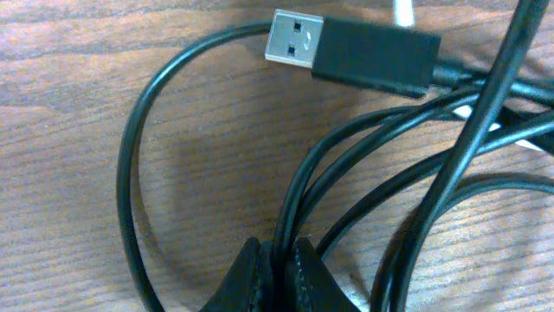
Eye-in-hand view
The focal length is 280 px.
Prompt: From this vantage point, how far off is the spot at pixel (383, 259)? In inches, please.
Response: About 4.2 in from the camera.

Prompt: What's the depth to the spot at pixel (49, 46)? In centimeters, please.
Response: Estimated at 11.1 cm.

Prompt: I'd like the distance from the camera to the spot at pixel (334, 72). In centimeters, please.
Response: Roughly 10.1 cm from the viewpoint.

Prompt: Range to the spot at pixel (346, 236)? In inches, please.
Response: The depth is 4.2 in.

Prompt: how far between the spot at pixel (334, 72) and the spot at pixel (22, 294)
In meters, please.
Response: It's about 0.143 m.

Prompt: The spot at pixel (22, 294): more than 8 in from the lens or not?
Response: no

